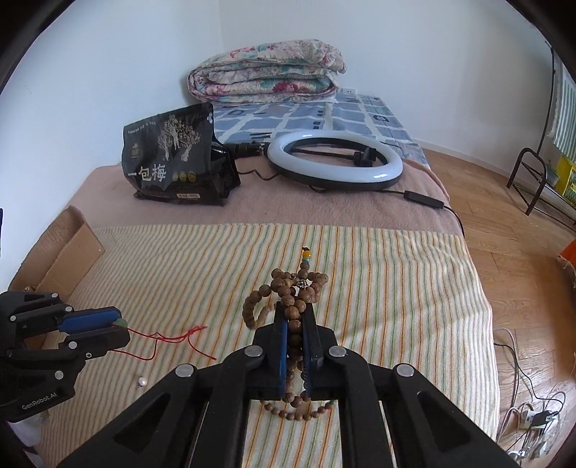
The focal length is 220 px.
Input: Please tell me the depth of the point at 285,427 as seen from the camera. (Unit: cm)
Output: 12.9 centimeters
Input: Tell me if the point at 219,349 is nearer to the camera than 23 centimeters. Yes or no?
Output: yes
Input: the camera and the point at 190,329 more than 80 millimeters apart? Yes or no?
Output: yes
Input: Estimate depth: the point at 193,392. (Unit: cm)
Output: 5.6 centimeters
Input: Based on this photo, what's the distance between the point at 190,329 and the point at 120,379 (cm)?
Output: 10.2 centimeters
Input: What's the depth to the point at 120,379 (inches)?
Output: 5.7 inches
